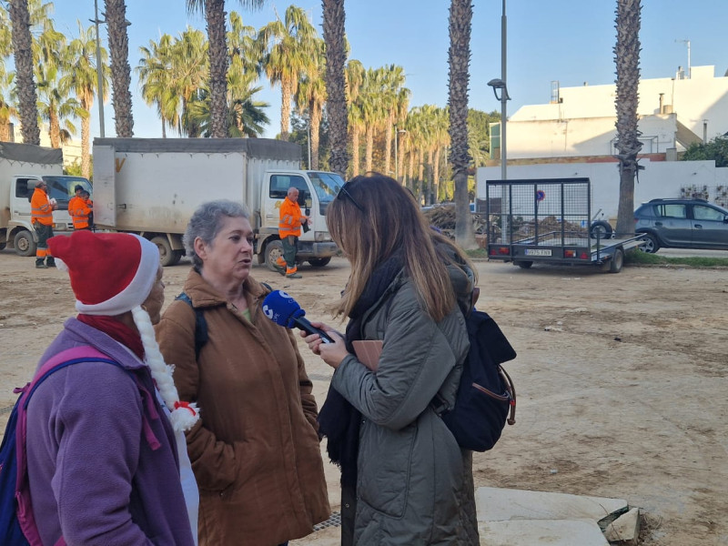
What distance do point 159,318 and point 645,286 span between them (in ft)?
44.4

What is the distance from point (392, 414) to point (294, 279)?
1325cm

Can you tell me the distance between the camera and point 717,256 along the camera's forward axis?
2012cm

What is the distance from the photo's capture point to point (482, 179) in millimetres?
38844

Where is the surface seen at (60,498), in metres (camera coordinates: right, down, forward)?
(-0.70, 0.52, 1.72)

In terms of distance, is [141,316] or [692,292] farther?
[692,292]

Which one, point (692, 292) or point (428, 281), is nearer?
point (428, 281)

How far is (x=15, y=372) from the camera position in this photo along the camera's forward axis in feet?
26.3

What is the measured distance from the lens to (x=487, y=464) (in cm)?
545

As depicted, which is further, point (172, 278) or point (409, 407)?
point (172, 278)

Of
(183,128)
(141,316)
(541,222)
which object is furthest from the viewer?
(183,128)

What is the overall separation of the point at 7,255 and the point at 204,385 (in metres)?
21.6

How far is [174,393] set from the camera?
2086 mm

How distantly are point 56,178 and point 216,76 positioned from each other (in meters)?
6.13

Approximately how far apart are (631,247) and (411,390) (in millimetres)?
16606

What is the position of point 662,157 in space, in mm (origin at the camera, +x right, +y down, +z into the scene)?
(16004, -6182, 39906)

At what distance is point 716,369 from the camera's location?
26.2ft

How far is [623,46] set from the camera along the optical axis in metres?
19.6

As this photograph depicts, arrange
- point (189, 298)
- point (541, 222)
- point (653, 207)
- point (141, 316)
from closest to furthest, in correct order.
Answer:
point (141, 316), point (189, 298), point (541, 222), point (653, 207)

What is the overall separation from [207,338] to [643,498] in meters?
3.30

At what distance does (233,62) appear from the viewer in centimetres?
4503

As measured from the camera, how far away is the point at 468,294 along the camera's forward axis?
8.33 ft

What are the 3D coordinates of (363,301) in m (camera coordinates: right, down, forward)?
(0.00, 0.10, 2.49)
